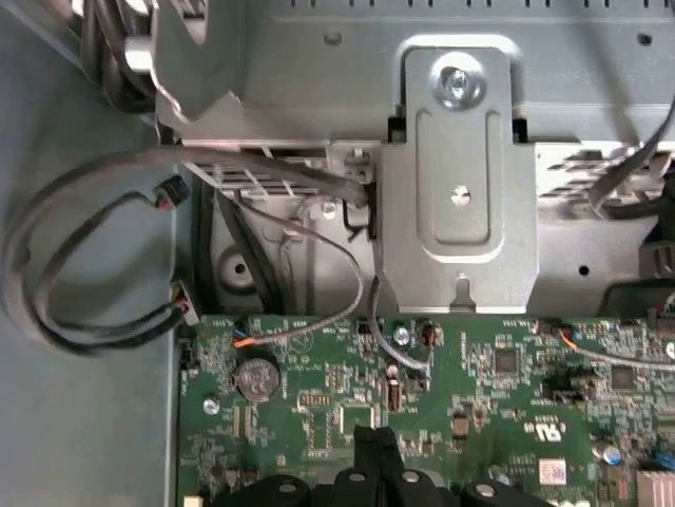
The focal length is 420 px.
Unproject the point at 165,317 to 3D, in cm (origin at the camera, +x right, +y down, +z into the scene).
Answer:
(-7.1, 2.4, 17.0)

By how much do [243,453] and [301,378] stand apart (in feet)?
0.153

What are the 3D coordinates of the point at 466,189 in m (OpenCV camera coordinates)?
(0.040, -0.021, 0.129)

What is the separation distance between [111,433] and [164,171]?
0.340ft

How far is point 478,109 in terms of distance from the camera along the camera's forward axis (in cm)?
13.1

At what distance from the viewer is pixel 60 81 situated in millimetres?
124

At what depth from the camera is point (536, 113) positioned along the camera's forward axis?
13.2 cm

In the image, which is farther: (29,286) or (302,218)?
(302,218)

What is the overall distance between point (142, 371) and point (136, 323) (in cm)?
3.7

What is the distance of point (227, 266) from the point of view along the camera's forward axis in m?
0.224

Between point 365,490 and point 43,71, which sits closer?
point 365,490

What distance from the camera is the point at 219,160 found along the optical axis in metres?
0.115

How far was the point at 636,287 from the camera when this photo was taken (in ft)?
0.728

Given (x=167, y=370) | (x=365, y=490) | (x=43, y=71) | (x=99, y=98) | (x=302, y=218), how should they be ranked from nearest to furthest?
(x=365, y=490), (x=43, y=71), (x=99, y=98), (x=167, y=370), (x=302, y=218)

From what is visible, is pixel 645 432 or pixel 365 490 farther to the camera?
pixel 645 432

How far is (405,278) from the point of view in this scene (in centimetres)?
12.8

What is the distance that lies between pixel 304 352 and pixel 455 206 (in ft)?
0.373

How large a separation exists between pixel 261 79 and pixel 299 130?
0.020 meters

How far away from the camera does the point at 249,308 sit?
8.89 inches

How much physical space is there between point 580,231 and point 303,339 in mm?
159

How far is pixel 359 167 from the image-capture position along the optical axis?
151 mm

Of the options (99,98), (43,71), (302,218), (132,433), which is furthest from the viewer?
(302,218)

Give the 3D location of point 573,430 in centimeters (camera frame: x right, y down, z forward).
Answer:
(11.6, 8.5, 20.4)
